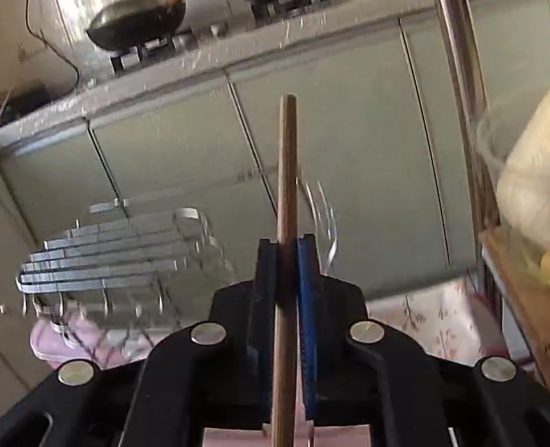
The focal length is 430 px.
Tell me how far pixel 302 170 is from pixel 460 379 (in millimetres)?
921

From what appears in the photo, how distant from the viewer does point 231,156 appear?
3.226ft

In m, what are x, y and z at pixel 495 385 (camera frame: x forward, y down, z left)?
(0.067, 0.031, -0.039)

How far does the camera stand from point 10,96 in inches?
46.63

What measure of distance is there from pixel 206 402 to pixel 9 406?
4.066ft

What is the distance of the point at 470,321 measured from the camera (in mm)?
386

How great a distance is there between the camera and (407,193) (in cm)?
98.7

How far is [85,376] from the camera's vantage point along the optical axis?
0.071m

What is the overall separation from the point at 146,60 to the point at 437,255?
3.147 feet

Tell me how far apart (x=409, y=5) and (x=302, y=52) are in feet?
0.812

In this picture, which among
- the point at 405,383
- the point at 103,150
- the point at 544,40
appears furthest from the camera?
the point at 103,150

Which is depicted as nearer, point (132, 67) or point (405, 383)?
point (405, 383)

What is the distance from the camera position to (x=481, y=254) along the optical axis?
19.91 inches

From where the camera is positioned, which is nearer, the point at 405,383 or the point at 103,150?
the point at 405,383

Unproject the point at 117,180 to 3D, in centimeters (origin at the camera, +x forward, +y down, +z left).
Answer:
(105.1, -9.9, 40.7)

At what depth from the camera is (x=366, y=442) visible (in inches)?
12.32

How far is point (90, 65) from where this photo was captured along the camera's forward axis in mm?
1455

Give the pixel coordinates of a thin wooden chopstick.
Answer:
[287,182]
